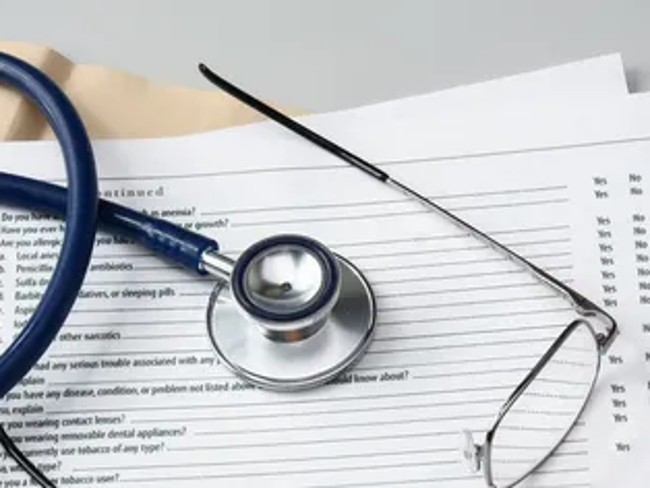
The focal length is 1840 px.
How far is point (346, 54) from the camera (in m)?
0.59
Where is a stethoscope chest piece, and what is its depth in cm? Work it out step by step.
Location: (290, 315)
Endpoints: (208, 329), (375, 300)
Size in pixels = √((375 − 208)² + (329 − 300)²) = 169 px
True size ≈ 5.0 cm
Depth = focal length × true size ÷ size in pixels = 1840 × 5.0 ÷ 169 = 54.4 cm
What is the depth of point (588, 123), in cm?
56.8
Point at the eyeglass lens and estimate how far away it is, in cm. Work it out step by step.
Location: (545, 408)
Endpoints: (495, 486), (591, 331)
Size in pixels = √((591 − 495)² + (486 − 331)²) = 182 px
True size ≈ 5.3 cm
Depth = focal length × true size ÷ size in pixels = 1840 × 5.3 ÷ 182 = 53.6 cm
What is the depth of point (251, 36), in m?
0.60
